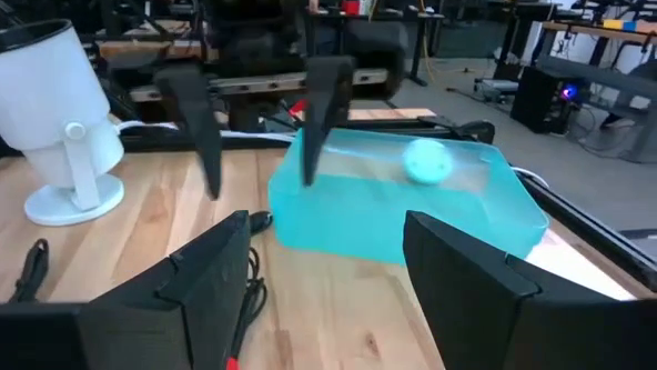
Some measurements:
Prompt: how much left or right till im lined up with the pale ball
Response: Estimate: 6.3 inches to the right.

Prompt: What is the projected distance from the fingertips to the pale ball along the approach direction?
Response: Roughly 14.1 inches ahead of the tips.

